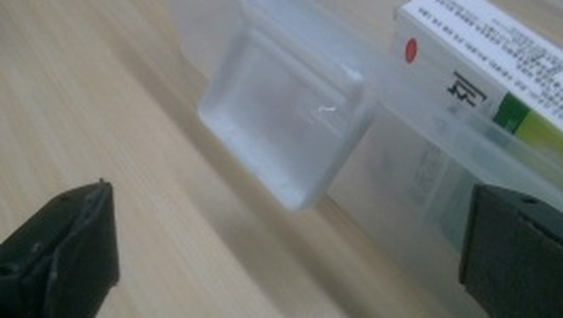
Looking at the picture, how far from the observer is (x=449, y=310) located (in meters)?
0.202

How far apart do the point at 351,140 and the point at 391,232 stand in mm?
67

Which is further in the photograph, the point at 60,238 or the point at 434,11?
the point at 434,11

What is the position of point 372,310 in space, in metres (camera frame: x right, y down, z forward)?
(0.039, 0.066, 0.202)

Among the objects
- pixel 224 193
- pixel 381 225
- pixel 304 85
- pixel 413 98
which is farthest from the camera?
pixel 224 193

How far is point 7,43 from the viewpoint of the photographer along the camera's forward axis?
1.018 ft

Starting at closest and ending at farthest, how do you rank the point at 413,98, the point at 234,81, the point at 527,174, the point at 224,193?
the point at 527,174, the point at 413,98, the point at 234,81, the point at 224,193

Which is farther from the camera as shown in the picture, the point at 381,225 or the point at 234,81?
the point at 381,225

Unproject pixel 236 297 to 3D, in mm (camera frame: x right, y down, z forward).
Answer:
(-20, 63, 204)

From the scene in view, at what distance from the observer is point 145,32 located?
31.3cm

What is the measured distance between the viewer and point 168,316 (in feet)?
0.651

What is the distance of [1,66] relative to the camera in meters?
0.296

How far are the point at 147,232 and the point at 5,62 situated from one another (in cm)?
17.4

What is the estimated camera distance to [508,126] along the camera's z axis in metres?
0.148

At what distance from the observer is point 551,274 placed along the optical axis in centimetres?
7.8

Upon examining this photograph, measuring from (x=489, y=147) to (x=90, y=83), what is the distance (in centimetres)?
24.0

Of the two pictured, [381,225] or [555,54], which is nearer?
[555,54]

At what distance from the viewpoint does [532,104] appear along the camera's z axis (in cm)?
14.0

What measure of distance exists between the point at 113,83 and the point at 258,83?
143 millimetres

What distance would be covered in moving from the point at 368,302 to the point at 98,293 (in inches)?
5.69

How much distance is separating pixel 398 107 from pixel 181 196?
13.1 centimetres

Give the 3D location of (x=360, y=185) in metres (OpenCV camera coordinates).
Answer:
(0.035, 0.012, 0.212)

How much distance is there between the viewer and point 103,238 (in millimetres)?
87
